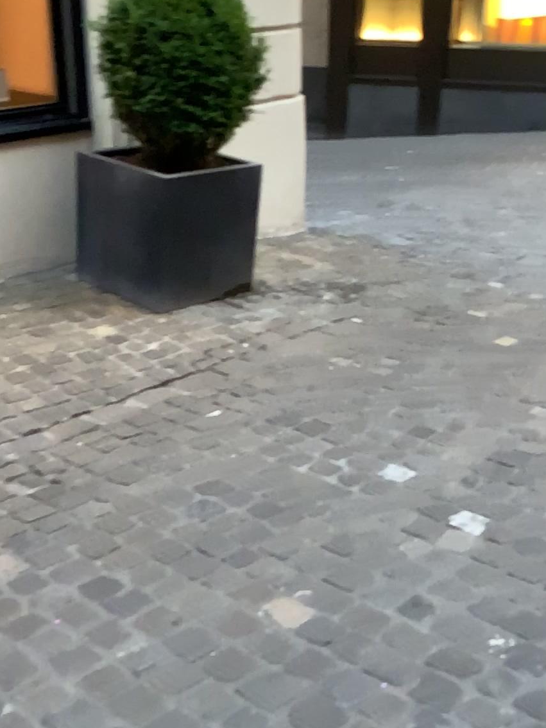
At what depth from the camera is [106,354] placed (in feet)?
12.9

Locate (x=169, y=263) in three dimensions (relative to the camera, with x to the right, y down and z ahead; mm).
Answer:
(-453, -440, 4428)

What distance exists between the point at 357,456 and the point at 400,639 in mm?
933

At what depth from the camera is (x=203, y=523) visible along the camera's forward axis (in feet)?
8.70

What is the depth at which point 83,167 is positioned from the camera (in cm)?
432

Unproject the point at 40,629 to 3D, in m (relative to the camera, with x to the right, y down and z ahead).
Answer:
(-0.50, 0.57, 2.21)

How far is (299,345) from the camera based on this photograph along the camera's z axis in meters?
4.05

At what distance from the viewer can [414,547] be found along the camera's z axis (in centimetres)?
251

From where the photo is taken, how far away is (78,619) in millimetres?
2242

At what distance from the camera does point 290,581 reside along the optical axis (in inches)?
93.5

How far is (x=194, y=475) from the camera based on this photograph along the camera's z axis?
2932mm

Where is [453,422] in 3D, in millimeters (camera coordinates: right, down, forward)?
(578, 186, 3273)

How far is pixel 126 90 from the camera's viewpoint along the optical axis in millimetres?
4145

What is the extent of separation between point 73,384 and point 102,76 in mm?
1395
